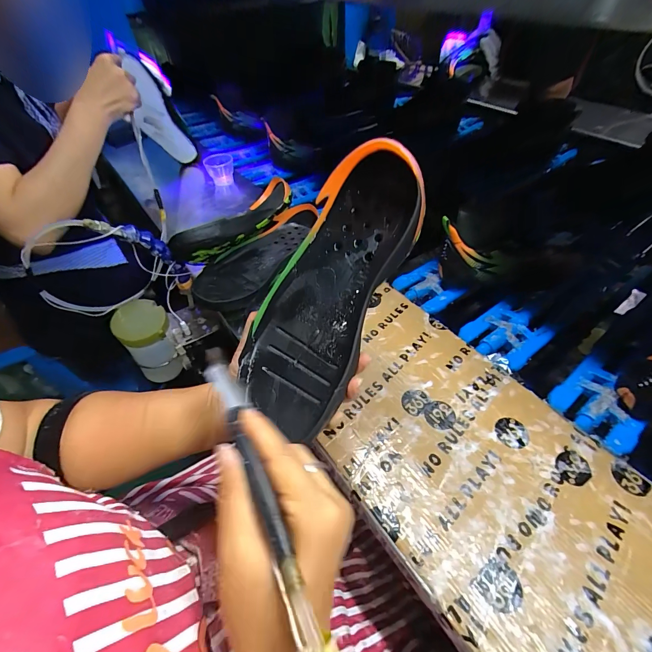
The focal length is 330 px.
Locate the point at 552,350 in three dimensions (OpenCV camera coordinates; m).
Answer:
(0.492, 0.053, 0.709)

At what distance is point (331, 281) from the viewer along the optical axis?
0.937 feet

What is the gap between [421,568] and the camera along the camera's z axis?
0.283 metres

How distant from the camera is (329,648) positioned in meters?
0.121

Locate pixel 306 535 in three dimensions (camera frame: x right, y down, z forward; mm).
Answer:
(-9, 99, 153)

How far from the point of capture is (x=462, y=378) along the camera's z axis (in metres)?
0.403

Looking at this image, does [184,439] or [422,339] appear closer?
[184,439]

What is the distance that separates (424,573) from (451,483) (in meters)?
0.082

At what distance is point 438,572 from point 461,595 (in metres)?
0.022

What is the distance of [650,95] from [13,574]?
63.56 inches

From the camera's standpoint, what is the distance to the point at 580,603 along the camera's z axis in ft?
0.868

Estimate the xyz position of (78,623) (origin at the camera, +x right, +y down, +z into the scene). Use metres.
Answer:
(-0.104, 0.125, 0.138)

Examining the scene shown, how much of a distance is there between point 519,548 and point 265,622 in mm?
254

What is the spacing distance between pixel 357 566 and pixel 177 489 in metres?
0.250

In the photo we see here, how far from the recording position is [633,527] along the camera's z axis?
296mm

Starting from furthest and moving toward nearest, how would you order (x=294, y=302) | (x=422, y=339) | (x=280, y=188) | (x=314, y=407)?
(x=280, y=188) → (x=422, y=339) → (x=294, y=302) → (x=314, y=407)

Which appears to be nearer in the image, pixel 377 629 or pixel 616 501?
pixel 616 501

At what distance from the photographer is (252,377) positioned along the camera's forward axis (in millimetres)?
289

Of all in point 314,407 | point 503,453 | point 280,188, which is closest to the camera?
point 314,407

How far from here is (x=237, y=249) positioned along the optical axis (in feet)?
1.794

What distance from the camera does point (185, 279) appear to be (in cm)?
52.3

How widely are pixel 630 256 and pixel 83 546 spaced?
33.08 inches

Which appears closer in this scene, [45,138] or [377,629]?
[377,629]
